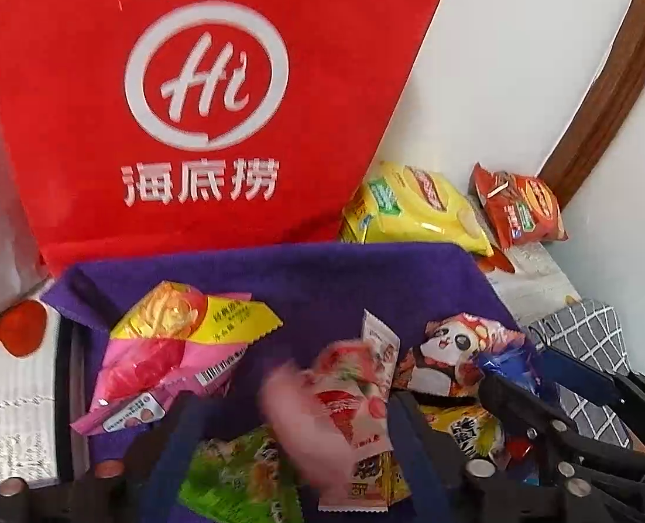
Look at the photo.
Can you tell me whether the surface at x=102, y=162 or the surface at x=288, y=148 is closer to the camera?
The surface at x=102, y=162
Camera-to-surface at x=33, y=365 range?
17.4 centimetres
Find which of the surface at x=114, y=496 and the surface at x=276, y=44 lies farther from the camera.
The surface at x=276, y=44
is the camera less than 45 centimetres away from the surface at x=447, y=329
Yes
